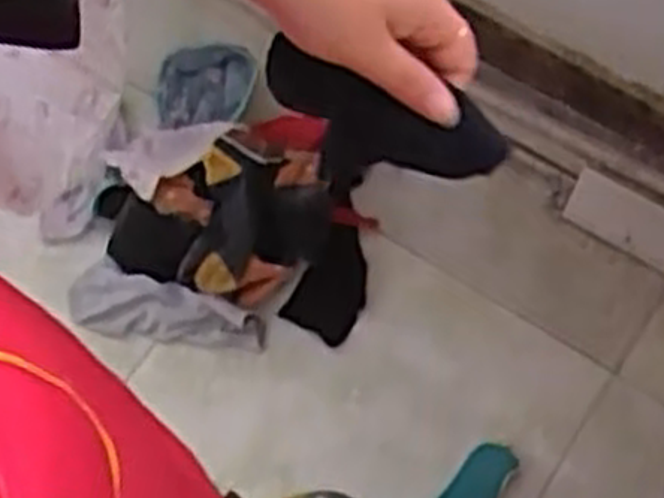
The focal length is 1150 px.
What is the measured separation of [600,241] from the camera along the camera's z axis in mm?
1448

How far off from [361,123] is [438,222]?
2.973ft

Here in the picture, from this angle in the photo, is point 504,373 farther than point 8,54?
Yes

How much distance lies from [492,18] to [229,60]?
14.34 inches

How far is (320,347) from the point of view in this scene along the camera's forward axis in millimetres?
1443

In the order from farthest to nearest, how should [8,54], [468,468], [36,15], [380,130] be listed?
[468,468] → [8,54] → [380,130] → [36,15]

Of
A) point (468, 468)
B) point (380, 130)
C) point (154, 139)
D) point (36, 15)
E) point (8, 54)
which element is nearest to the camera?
point (36, 15)

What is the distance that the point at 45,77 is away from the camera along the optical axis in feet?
2.52

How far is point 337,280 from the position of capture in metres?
1.45

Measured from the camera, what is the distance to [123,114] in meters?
1.63

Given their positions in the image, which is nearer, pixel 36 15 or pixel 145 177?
pixel 36 15

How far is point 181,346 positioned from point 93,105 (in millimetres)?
683

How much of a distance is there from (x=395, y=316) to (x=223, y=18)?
20.43 inches

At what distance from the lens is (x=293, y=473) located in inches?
53.86

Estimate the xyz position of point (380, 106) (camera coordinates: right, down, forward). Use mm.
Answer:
(23, -67, 534)

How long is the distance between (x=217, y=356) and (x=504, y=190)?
0.42 meters

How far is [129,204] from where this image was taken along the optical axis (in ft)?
4.85

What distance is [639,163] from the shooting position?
144.3 cm

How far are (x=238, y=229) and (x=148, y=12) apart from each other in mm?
422

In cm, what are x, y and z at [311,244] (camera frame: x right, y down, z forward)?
(-2.4, -0.6, 144.1)

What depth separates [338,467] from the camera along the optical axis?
53.60 inches

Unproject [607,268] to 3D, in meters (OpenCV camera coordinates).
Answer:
(0.348, 0.025, 1.427)

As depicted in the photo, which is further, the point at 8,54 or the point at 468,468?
the point at 468,468
